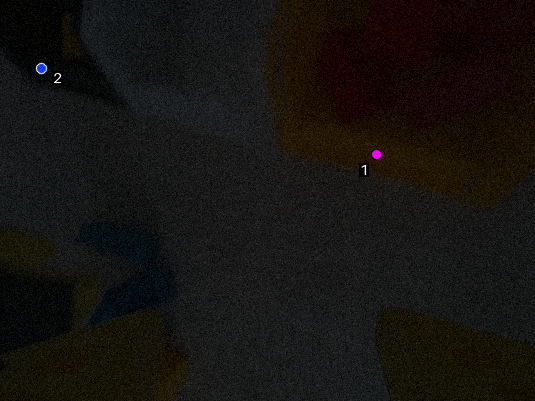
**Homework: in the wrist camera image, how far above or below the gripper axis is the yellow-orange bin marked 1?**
1.8 centimeters up

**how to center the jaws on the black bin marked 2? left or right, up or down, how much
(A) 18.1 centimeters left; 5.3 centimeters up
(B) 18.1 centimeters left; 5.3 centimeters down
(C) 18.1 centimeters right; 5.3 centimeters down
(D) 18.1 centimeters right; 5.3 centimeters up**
A

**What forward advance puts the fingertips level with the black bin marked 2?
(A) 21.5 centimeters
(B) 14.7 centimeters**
A

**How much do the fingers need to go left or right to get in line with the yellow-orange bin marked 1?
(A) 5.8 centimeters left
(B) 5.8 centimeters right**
B

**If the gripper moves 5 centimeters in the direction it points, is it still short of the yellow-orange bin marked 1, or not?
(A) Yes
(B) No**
A

